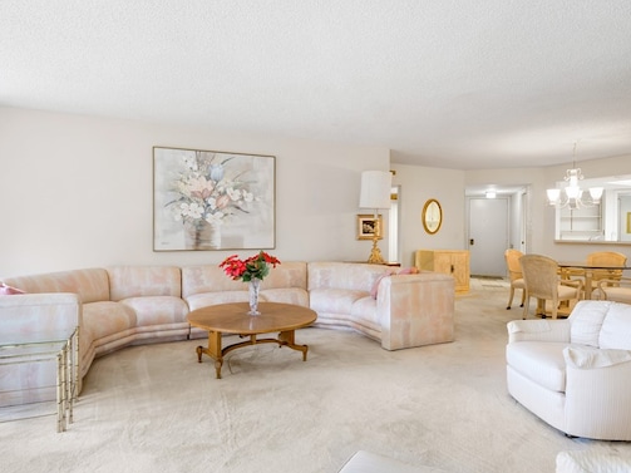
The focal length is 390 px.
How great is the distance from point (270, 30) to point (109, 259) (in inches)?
127

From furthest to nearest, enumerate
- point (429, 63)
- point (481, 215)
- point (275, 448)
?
point (481, 215), point (429, 63), point (275, 448)

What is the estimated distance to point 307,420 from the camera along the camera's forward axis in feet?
7.82

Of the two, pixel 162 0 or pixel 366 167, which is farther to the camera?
pixel 366 167

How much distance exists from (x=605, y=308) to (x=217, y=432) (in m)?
2.66

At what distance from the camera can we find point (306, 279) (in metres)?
5.11

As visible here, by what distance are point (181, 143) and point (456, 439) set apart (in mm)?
4142

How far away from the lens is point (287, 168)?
534 centimetres

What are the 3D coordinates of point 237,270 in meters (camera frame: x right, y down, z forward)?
(-0.68, 0.29, 3.38)

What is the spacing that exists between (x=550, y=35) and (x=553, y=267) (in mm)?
3078

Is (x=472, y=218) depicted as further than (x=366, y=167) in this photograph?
Yes

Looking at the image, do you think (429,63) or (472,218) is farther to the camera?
(472,218)

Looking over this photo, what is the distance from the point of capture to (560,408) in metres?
2.28

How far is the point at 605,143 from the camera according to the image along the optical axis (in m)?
5.61

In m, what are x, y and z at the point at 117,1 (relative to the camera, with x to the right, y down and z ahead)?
(-1.08, -1.28, 2.10)

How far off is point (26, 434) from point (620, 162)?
26.8 feet

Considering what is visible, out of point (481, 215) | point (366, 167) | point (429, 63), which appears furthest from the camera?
point (481, 215)

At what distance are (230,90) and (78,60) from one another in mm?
1191

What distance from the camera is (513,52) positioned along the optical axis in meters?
2.73

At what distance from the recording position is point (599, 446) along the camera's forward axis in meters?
2.18

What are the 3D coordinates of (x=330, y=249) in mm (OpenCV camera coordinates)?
(209, 182, 5700)

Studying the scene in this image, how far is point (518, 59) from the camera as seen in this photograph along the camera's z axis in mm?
2855

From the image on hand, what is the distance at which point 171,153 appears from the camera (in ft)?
15.2
